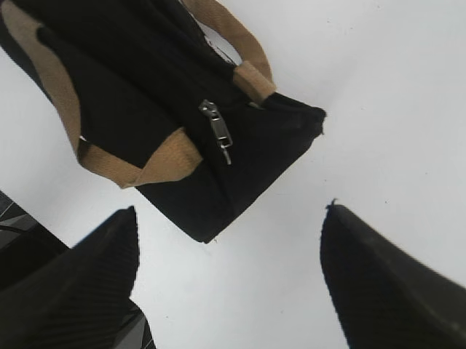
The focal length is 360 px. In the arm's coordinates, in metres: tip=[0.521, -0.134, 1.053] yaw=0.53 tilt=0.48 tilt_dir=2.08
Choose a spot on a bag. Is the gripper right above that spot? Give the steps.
Bag: at (104, 65)
Where the gripper would land: (224, 198)
Gap right in the image ≈ -0.082 m
Gap up in the image ≈ 0.099 m
Image right, in the arm's axes = (cos(yaw), sin(yaw)) = (cos(0.53), sin(0.53)) = (0.863, 0.506)
Image up, in the arm's axes = (-sin(yaw), cos(yaw)) = (-0.506, 0.863)
Move = gap right · image right + gap up · image up = -0.082 · (0.863, 0.506) + 0.099 · (-0.506, 0.863) = (-0.121, 0.044) m
New position = tip + move = (0.521, -0.134) + (-0.121, 0.044) = (0.400, -0.090) m
Distance to move = √((-0.121)² + 0.044²) = 0.129 m
Lined up (within 0.02 m)? 0.129 ≥ 0.02, so no
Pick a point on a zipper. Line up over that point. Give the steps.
Zipper: at (207, 108)
Where the gripper would land: (224, 198)
Gap right in the image ≈ -0.011 m
Gap up in the image ≈ 0.064 m
Image right, in the arm's axes = (cos(yaw), sin(yaw)) = (cos(0.53), sin(0.53)) = (0.863, 0.506)
Image up, in the arm's axes = (-sin(yaw), cos(yaw)) = (-0.506, 0.863)
Move = gap right · image right + gap up · image up = -0.011 · (0.863, 0.506) + 0.064 · (-0.506, 0.863) = (-0.042, 0.050) m
New position = tip + move = (0.521, -0.134) + (-0.042, 0.050) = (0.479, -0.084) m
Distance to move = √((-0.042)² + 0.050²) = 0.065 m
Already lined up (within 0.02 m)? 0.065 ≥ 0.02, so no
